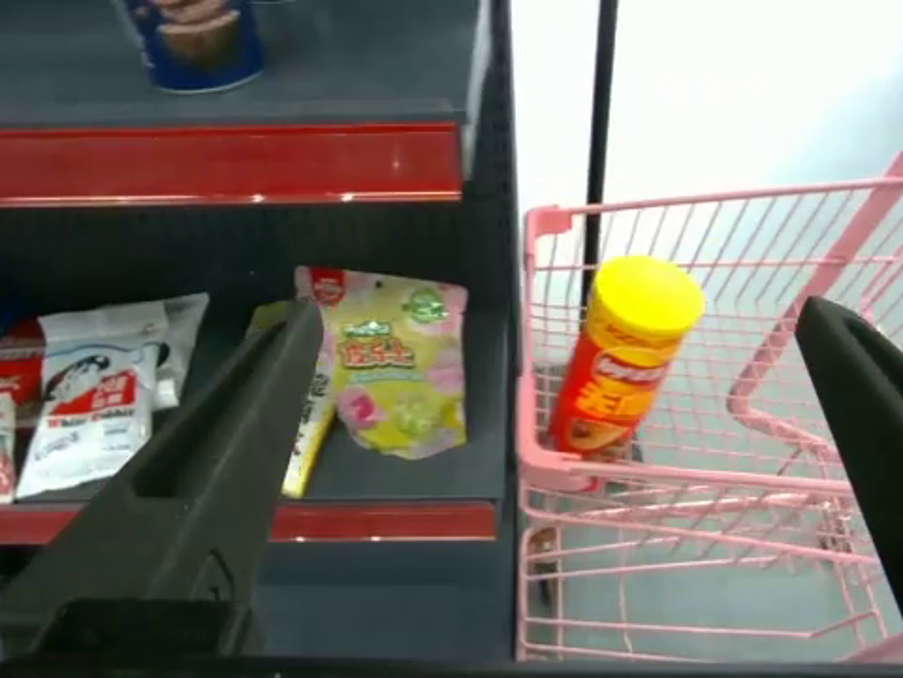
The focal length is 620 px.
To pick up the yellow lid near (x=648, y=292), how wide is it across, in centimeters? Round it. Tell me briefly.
Around 7 centimeters across.

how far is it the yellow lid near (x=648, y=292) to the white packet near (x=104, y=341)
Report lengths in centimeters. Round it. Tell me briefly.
Best guess: 67 centimeters.

